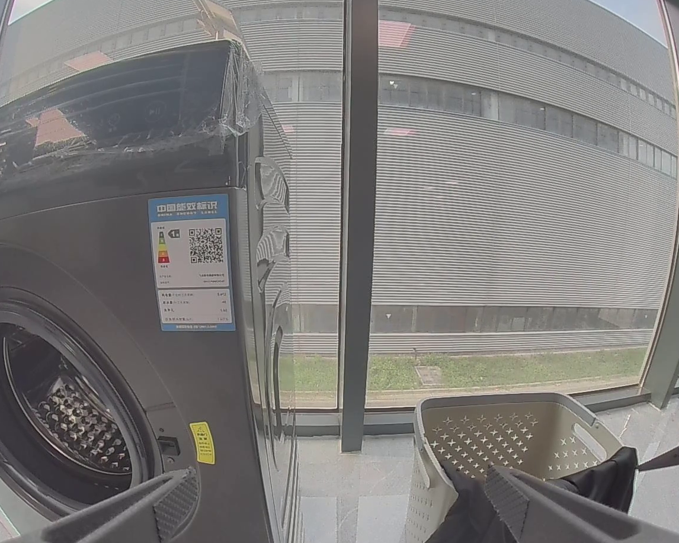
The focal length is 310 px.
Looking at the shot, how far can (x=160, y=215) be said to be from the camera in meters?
0.225

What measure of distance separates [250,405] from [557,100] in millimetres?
1231

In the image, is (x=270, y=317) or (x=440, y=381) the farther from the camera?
(x=440, y=381)

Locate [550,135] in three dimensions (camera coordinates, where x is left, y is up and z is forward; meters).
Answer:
(-0.693, 0.472, 0.881)

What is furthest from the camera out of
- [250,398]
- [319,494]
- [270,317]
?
[319,494]

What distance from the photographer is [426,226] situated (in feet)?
3.026

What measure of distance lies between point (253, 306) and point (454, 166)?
0.826 meters

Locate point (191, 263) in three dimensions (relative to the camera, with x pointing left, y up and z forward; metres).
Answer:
(0.118, 0.008, 0.234)

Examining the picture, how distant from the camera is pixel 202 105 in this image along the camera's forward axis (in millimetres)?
209

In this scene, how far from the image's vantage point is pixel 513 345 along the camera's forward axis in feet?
3.321

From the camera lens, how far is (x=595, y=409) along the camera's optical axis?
3.280 feet

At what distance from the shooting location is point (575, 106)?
857 mm

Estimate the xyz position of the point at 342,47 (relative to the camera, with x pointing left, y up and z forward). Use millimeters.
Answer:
(-11, 630, 776)

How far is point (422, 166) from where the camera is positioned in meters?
0.888

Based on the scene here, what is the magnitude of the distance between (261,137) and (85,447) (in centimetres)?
57.0

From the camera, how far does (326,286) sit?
90.4cm

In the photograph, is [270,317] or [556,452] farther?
[556,452]

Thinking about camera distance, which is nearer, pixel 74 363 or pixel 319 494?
pixel 74 363

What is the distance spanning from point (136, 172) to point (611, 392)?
5.759ft

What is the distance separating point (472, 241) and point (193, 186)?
0.885m

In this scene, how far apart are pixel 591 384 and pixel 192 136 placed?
1.606m

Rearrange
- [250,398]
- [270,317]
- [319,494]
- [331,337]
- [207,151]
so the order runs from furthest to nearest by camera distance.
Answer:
[331,337], [319,494], [270,317], [250,398], [207,151]

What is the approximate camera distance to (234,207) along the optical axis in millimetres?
233
